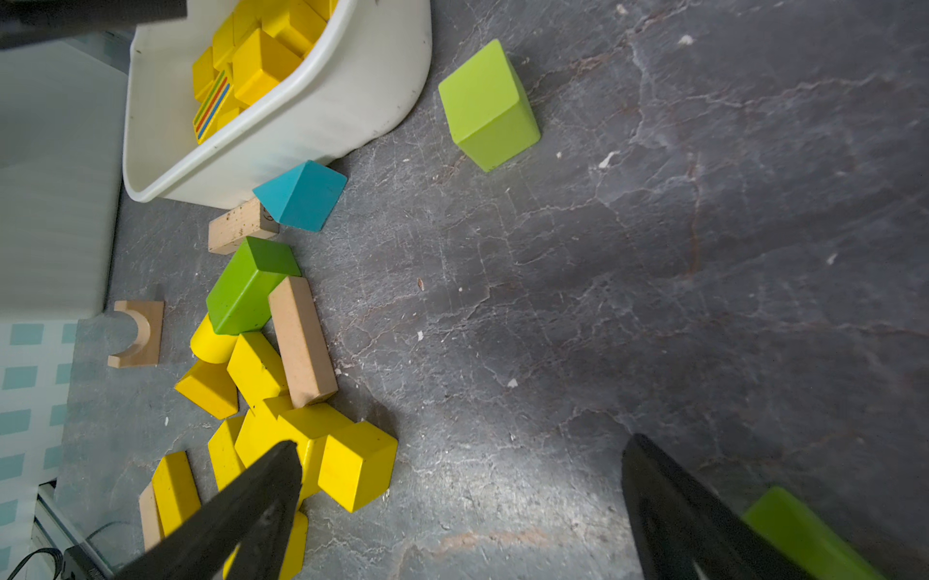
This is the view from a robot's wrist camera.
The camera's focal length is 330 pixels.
* **the yellow cylinder left or right of hand:** Left
* **the green block at (485, 101) ahead of fingertips along the gripper's axis:** 8.2 centimetres
* **sideways alignment to the green block at (485, 101):** Right: 1.0 centimetres
